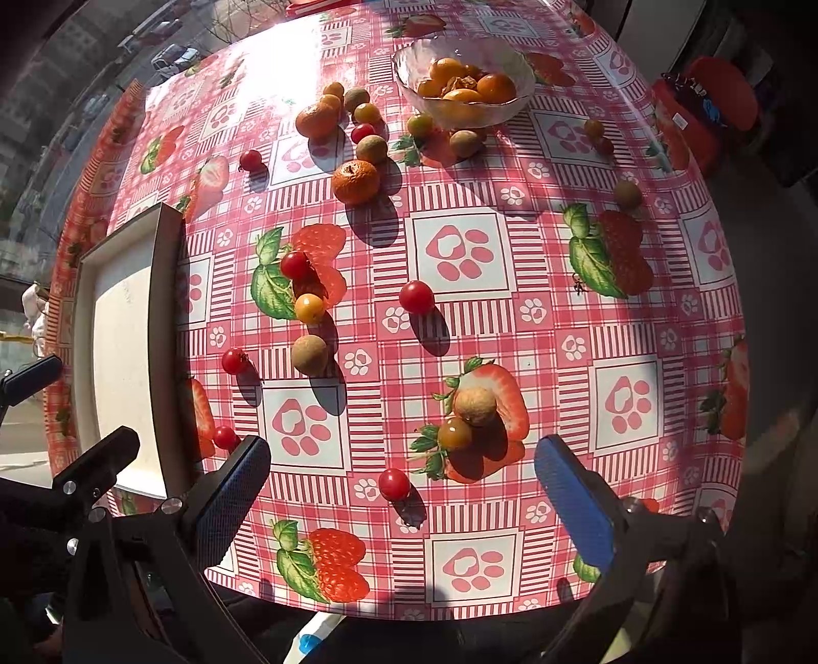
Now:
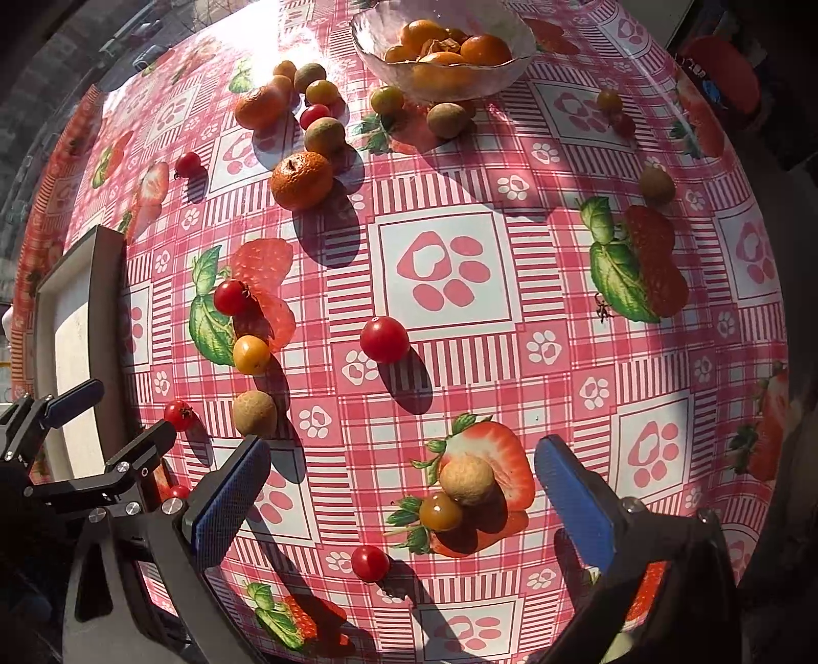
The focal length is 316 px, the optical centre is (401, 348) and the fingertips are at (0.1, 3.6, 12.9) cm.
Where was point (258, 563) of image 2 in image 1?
[289, 497]
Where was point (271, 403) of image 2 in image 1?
[324, 345]
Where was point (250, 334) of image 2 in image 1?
[310, 293]
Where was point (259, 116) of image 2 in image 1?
[317, 128]
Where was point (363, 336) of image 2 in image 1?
[402, 294]
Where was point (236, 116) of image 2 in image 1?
[297, 126]
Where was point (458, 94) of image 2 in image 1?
[474, 123]
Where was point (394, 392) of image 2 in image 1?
[421, 339]
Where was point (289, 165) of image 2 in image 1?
[348, 169]
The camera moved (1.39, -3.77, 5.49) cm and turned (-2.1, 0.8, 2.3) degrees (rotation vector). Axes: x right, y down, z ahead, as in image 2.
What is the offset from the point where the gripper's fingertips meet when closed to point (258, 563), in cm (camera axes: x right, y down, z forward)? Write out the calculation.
Match in image 1: (289, 497)
Lens distortion: too large to triangulate
Estimated depth ~ 16.9 cm
Right of the camera ~ -10.2 cm
Down from the camera ~ 15.3 cm
From the fingertips = (right, down, depth) - fingertips = (-10.2, 15.3, 16.9) - (0.1, 3.6, 12.9) = (-10.3, 11.7, 4.0) cm
Would the fingertips close on that exact spot? no
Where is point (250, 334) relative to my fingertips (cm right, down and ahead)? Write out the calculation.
Match in image 1: (310, 293)
Lens distortion: too large to triangulate
Estimated depth ~ 17.4 cm
Right of the camera ~ -9.0 cm
Down from the camera ~ -0.9 cm
From the fingertips = (right, down, depth) - fingertips = (-9.0, -0.9, 17.4) - (0.1, 3.6, 12.9) = (-9.1, -4.5, 4.5) cm
Would the fingertips close on that exact spot? no
